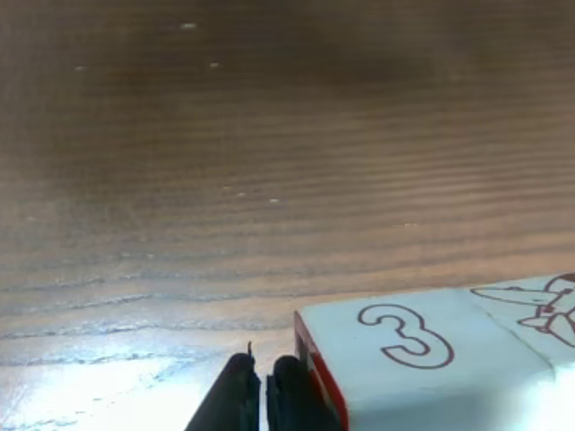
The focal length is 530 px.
Input: To get my fingers lined up with the block seen at column 436, row 388, which way and how far do I move sideways? Use a full sentence.
Output: Lining my fingers up with the block seen at column 436, row 388 takes a sideways move of 2.5cm right.
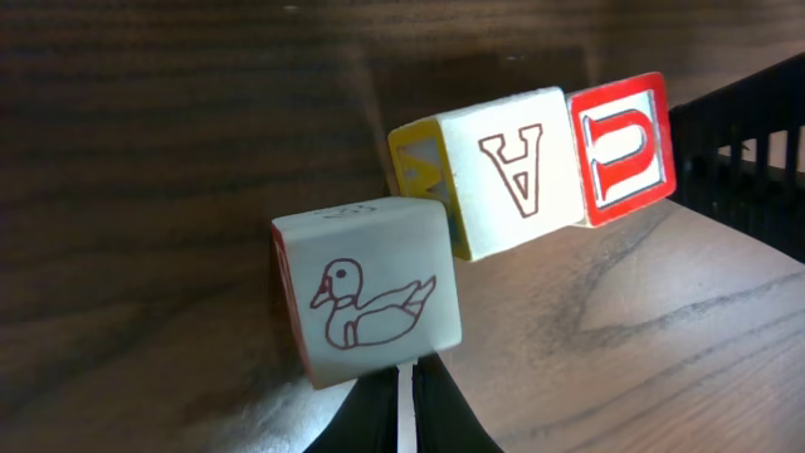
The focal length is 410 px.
Input: To get my fingers lined up with the duck seen at column 367, row 322, which way and how far do I move sideways? Use a full sentence.
Output: Lining my fingers up with the duck seen at column 367, row 322 takes a sideways move of 0.6cm left.
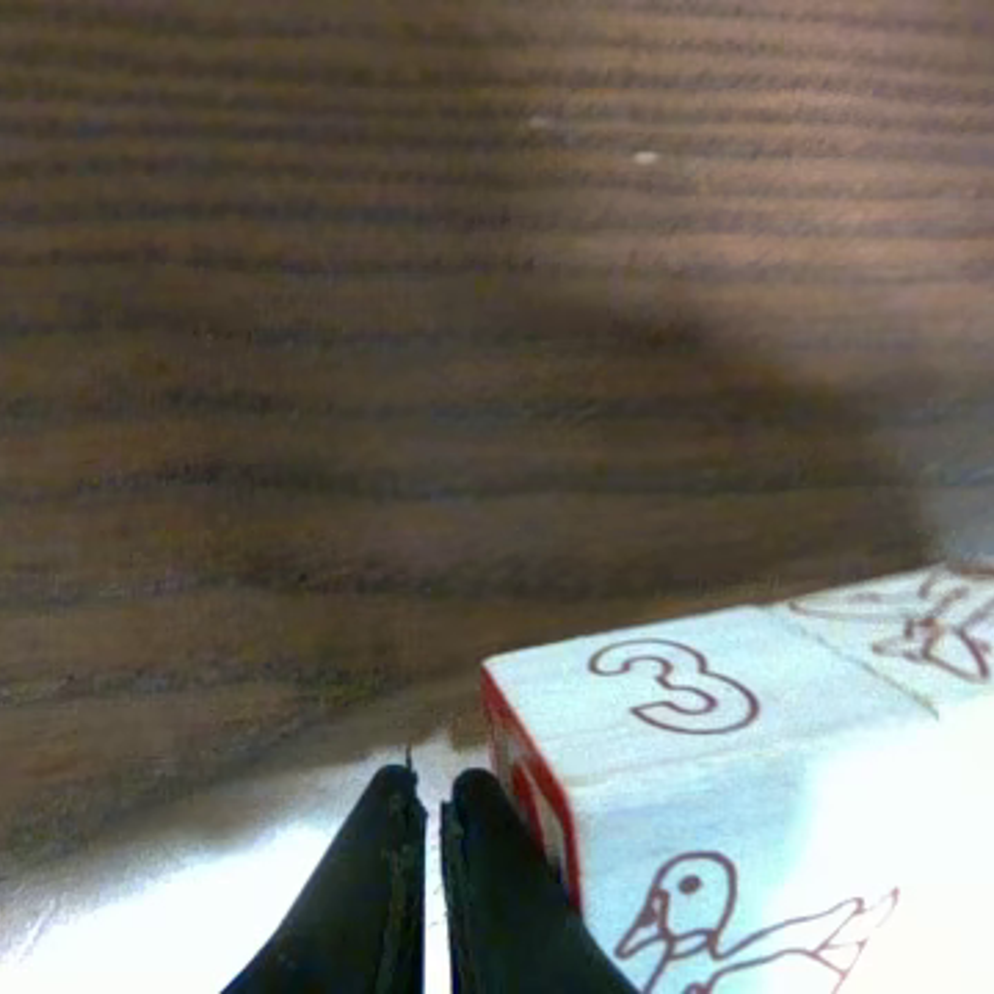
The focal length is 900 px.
Input: To get my fingers lined up with the duck seen at column 796, row 956, which way and how far do I move sideways? Use a full sentence.
Output: Lining my fingers up with the duck seen at column 796, row 956 takes a sideways move of 3.2cm right.
